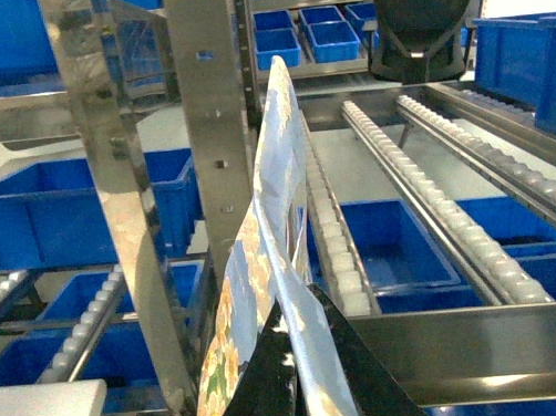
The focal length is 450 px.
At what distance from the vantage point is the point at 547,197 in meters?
0.59

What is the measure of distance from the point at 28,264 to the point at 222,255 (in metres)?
0.69

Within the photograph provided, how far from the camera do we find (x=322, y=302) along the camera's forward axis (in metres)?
0.09

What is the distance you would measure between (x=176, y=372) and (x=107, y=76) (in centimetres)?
34.7

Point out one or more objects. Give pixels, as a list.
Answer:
- flower gift bag [266,291]

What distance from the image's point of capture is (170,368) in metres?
0.52

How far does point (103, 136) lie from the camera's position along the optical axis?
1.171ft

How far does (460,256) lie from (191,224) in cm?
57.4

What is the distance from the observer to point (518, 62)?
3.095ft

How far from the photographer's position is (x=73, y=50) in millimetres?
322

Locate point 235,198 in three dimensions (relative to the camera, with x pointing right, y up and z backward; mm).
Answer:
(-41, 9, -424)

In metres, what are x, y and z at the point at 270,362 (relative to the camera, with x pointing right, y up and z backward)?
(-0.001, -0.024, -0.071)

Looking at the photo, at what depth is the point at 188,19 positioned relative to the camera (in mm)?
335

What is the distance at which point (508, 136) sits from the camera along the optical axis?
32.51 inches

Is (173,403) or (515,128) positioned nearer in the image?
(173,403)

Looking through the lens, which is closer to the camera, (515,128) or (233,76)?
(233,76)

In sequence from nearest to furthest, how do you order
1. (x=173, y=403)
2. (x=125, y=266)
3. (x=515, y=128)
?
(x=125, y=266), (x=173, y=403), (x=515, y=128)
